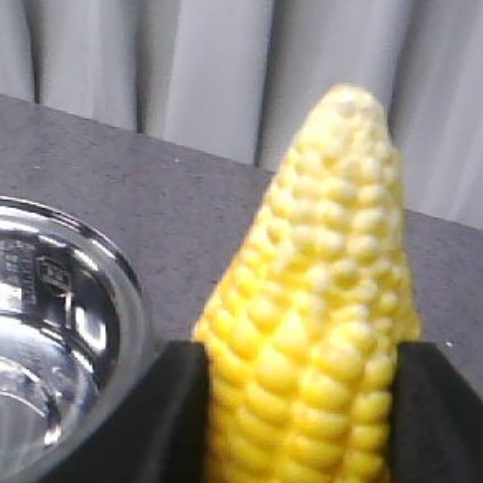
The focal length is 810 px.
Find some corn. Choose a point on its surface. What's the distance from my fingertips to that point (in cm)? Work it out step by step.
Where the fingertips would meet: at (305, 400), depth ≈ 12.0 cm
Corn: at (309, 314), depth ≈ 10.7 cm
Ahead = object depth - fingertip depth = 10.7 - 12.0 = -1.3 cm
Right of the fingertips ≈ 0.1 cm
Down from the fingertips ≈ -1.5 cm
Total distance = √(ahead² + right² + down²) = √((-1.3)² + 0.1² + (-1.5)²) = 2.0 cm
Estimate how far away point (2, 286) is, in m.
0.497
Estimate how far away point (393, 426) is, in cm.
10.4
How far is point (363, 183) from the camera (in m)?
0.111
